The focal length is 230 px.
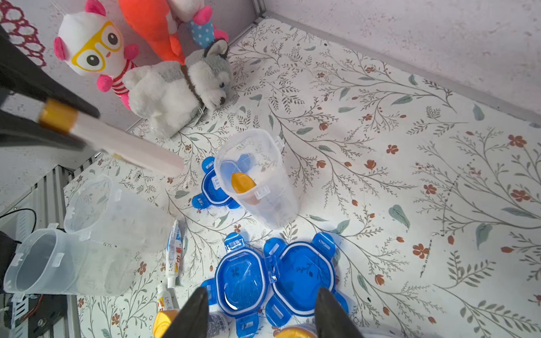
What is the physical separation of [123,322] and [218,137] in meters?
0.35

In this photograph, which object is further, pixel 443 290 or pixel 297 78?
pixel 297 78

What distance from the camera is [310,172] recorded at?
38.1cm

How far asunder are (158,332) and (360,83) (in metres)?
0.47

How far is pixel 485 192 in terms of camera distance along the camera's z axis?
0.30m

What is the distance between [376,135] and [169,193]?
39.9 centimetres

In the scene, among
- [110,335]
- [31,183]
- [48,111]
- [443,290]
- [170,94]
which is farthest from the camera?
[31,183]

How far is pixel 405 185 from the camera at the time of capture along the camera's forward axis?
1.073 feet

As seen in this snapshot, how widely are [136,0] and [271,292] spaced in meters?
0.58

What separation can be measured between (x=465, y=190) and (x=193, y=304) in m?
0.36

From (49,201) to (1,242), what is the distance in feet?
0.84

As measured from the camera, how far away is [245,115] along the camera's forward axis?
1.614 feet

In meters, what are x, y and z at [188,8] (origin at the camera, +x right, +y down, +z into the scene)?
(-0.186, -0.338, 0.505)

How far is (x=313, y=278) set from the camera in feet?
0.99

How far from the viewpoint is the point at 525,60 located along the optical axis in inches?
12.71

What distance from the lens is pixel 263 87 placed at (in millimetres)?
517

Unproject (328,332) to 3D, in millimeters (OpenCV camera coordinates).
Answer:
(20, 52, 77)

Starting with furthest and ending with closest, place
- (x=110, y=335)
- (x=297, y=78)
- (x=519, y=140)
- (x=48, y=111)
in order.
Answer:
(x=297, y=78)
(x=110, y=335)
(x=519, y=140)
(x=48, y=111)

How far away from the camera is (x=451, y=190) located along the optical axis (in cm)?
30.8

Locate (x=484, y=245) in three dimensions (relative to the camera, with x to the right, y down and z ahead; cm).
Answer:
(24.9, 8.3, 27.1)

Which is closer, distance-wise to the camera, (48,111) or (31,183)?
(48,111)

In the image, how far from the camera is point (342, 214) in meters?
0.33

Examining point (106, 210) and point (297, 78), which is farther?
point (297, 78)
